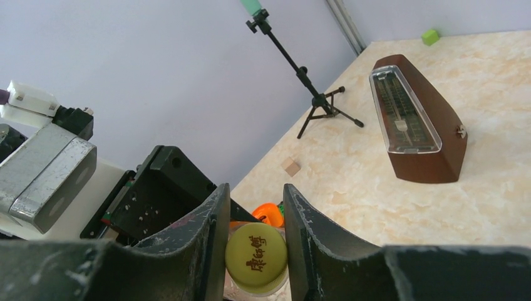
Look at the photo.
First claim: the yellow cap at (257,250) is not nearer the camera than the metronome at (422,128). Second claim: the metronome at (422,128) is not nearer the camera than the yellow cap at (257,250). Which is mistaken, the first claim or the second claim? The first claim
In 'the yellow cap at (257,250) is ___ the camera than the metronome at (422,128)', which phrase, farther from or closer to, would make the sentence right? Closer to
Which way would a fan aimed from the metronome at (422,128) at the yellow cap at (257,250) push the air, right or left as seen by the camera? Left
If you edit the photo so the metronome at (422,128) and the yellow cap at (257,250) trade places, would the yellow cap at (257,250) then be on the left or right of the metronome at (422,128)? Right
